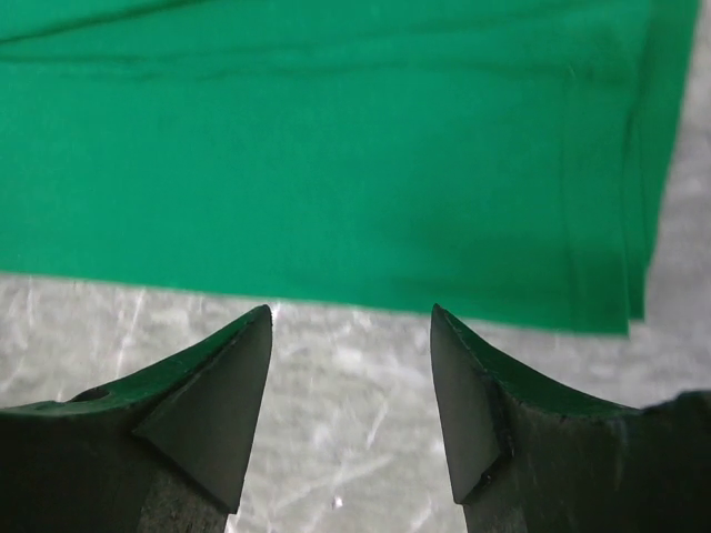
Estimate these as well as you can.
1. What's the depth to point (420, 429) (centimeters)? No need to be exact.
23 centimeters.
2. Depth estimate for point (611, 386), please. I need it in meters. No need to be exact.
0.20 meters.
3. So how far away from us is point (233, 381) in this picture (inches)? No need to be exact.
4 inches.
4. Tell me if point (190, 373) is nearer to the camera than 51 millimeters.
Nope.
